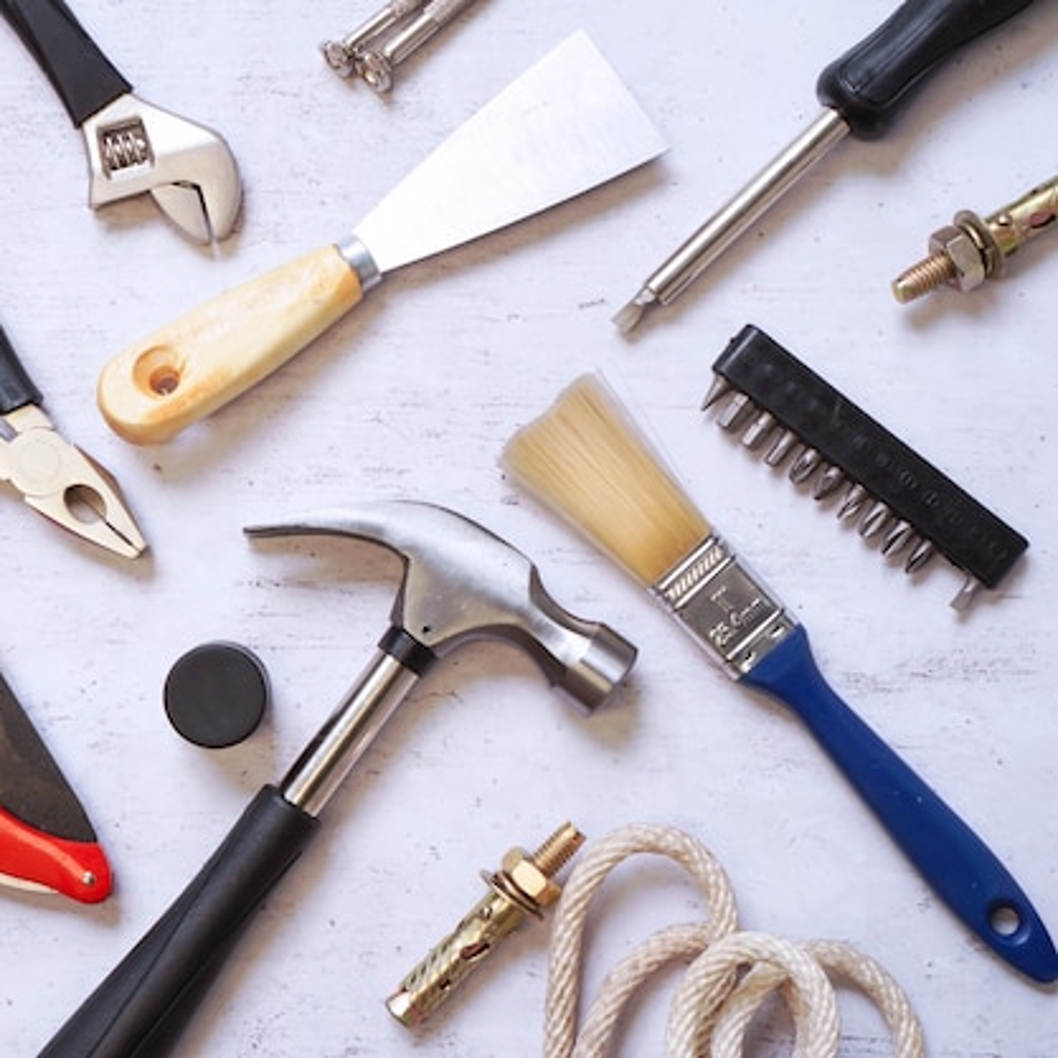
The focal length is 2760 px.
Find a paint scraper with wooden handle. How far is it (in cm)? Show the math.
Location: (404, 227)
Edge pixels: (105, 419), (622, 90)
Size in the image = sqrt((622 - 105)**2 + (419 - 90)**2) = 613 px
True size ~ 18.9 cm
Distance from the camera = focal length * true size / size in the image = 2760 * 18.9 / 613 = 85.1 cm
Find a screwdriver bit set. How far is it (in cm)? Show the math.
Location: (856, 465)
Edge pixels: (716, 359), (1003, 574)
Size in the image = sqrt((1003 - 716)**2 + (574 - 359)**2) = 359 px
True size ~ 10.9 cm
Distance from the camera = focal length * true size / size in the image = 2760 * 10.9 / 359 = 83.8 cm
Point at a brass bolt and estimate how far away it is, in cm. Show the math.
Location: (485, 924)
Edge pixels: (397, 1018), (577, 830)
Size in the image = sqrt((577 - 397)**2 + (1018 - 830)**2) = 260 px
True size ~ 7.7 cm
Distance from the camera = focal length * true size / size in the image = 2760 * 7.7 / 260 = 81.7 cm
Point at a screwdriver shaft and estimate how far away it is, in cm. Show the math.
Location: (734, 216)
Edge pixels: (620, 328), (841, 115)
Size in the image = sqrt((841 - 620)**2 + (328 - 115)**2) = 307 px
True size ~ 9.3 cm
Distance from the camera = focal length * true size / size in the image = 2760 * 9.3 / 307 = 83.6 cm
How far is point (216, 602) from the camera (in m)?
0.855
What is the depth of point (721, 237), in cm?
83.9
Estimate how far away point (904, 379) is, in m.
0.849
